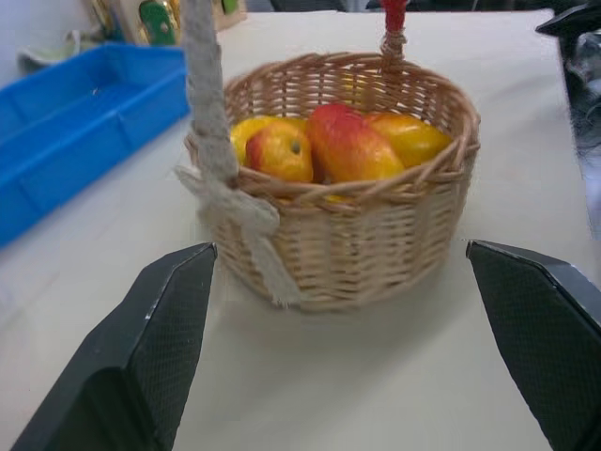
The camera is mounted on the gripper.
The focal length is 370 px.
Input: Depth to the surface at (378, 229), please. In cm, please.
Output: Estimated at 19.1 cm.
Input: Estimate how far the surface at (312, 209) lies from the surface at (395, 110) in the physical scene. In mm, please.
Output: I get 184 mm.
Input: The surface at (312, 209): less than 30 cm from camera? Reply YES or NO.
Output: YES.
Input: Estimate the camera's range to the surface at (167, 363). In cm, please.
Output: Estimated at 6.7 cm.
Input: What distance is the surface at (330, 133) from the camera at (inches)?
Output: It's roughly 10.1 in from the lens.
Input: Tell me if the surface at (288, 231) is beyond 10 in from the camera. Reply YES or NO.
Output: NO.
